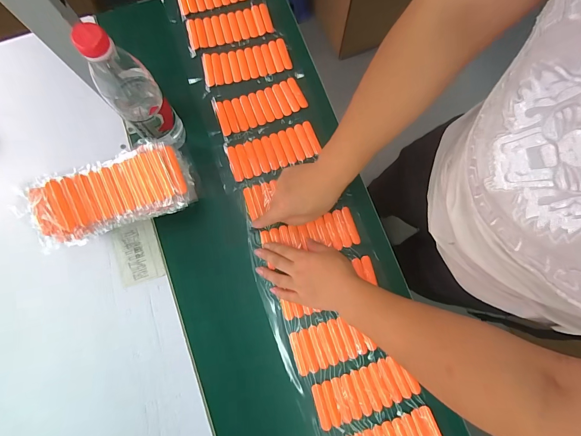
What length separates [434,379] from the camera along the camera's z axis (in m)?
0.272

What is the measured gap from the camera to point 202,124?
0.534 meters

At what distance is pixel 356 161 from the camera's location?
14.72 inches

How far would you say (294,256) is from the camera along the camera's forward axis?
44.0 cm

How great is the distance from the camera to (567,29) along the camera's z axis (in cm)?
17.9

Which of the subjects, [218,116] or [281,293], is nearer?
[281,293]

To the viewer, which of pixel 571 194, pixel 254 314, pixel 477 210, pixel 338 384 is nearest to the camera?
pixel 571 194

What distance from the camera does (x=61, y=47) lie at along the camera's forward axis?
14.31 inches

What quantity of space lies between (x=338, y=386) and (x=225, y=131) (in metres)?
0.445

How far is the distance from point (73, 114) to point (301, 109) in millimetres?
473

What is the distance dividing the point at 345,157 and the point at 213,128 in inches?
10.85

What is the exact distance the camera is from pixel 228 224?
0.527m

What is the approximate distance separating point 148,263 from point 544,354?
49.4cm

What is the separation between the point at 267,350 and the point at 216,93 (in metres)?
0.450

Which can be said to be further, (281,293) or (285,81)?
(285,81)

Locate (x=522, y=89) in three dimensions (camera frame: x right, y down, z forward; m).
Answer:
(0.169, -0.094, 0.222)

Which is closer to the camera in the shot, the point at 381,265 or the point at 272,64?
the point at 381,265

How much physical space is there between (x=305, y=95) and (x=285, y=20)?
168 mm

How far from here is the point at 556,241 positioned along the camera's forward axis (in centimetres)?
20.6

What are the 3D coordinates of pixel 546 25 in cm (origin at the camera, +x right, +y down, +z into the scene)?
(16.5, -12.4, 19.6)

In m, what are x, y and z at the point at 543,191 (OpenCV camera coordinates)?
(0.181, -0.019, 0.218)

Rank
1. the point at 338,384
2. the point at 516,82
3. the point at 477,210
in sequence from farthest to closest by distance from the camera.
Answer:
the point at 338,384
the point at 477,210
the point at 516,82

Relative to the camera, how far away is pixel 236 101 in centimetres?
53.6
